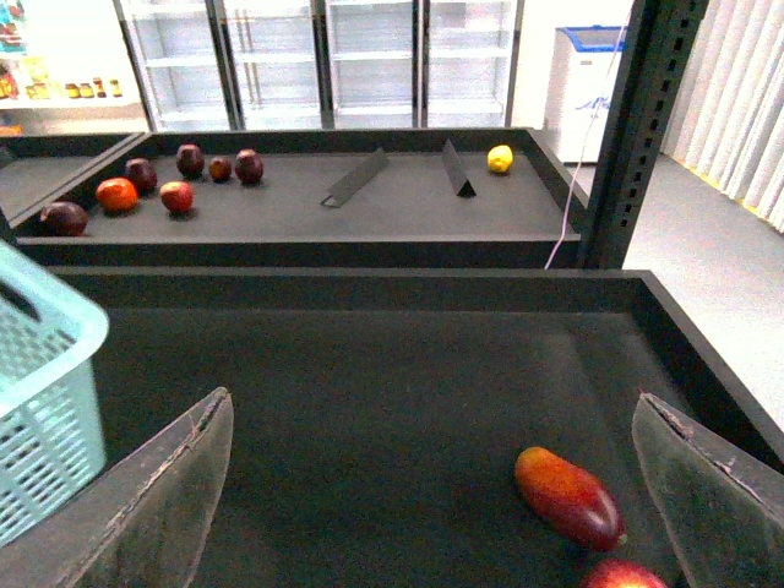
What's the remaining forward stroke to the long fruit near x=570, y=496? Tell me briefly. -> 24.2 centimeters forward.
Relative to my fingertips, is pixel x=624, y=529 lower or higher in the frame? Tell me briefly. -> In the frame, pixel x=624, y=529 appears lower than the fingertips.
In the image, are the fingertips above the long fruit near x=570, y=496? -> Yes.
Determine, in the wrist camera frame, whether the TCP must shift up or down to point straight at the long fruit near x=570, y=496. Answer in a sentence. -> That's a move down.
